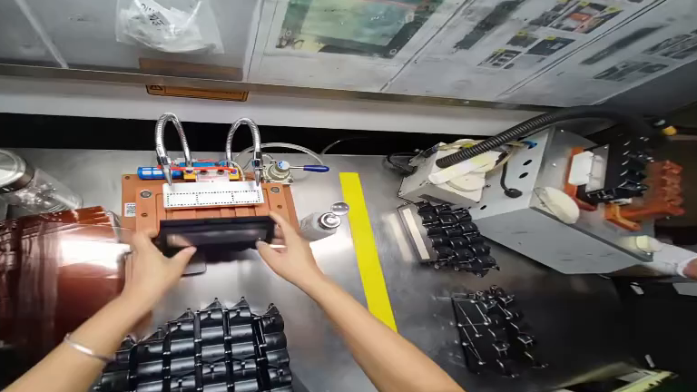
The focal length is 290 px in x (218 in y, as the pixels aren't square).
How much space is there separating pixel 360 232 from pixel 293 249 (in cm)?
28.5

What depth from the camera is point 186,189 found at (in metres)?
0.43

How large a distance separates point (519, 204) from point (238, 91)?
1.957 ft

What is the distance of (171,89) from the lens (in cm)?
38.0

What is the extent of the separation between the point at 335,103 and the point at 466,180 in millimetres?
354

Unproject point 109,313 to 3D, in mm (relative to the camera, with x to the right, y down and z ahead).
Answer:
(-256, 171, 244)

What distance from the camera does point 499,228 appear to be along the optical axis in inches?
29.49

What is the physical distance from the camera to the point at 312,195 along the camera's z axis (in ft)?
2.31

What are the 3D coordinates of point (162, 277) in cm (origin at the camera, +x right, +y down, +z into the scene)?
(-22.0, 13.1, 29.2)

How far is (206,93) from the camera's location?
40.4 cm

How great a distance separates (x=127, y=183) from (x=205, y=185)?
0.546ft

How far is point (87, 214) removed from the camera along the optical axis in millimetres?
408

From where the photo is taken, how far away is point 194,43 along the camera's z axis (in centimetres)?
28.0

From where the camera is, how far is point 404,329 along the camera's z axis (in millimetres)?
605

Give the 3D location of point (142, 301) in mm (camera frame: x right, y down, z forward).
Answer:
(-228, 158, 264)

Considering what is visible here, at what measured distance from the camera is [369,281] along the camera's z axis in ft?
2.01
